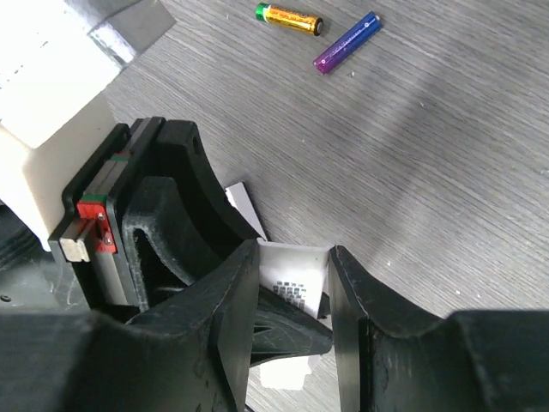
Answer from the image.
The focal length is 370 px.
The depth at the purple battery at pixel <353, 39> is 21 cm.
The gap from the gripper tips to the orange-yellow battery at pixel <308, 23> is around 14 cm.
Measured left/right from the fingertips, the purple battery at pixel <353, 39> sits 3 cm right.
